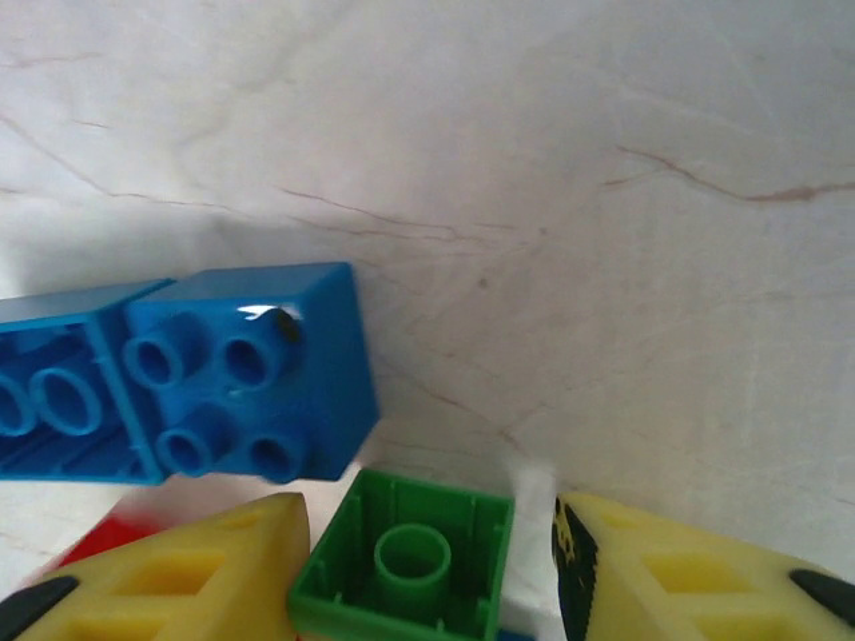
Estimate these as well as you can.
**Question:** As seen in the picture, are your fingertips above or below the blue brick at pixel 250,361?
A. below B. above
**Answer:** A

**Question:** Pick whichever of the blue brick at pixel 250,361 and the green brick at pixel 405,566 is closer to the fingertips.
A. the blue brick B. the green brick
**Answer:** B

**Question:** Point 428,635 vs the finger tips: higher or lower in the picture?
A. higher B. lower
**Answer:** B

